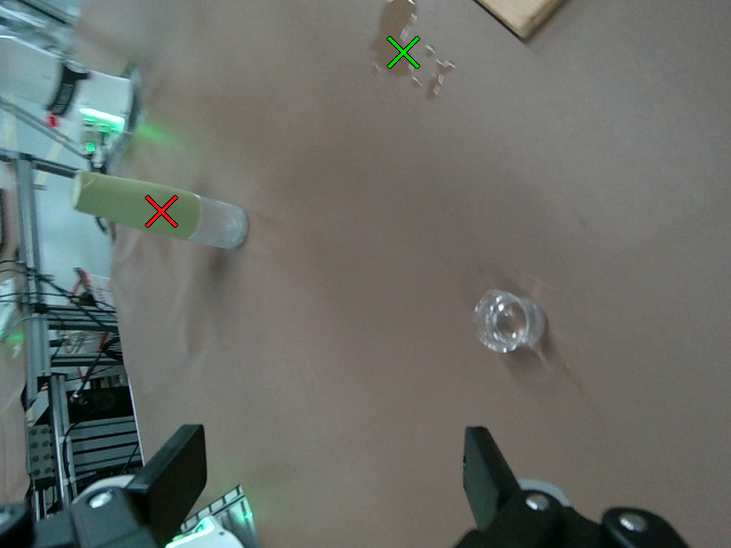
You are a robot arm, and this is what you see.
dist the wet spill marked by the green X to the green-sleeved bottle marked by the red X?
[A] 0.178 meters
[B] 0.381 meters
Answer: B
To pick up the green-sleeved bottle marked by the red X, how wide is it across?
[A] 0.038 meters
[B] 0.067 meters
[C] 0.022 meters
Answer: B
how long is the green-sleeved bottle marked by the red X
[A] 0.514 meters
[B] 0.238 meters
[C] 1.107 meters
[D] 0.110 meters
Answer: B
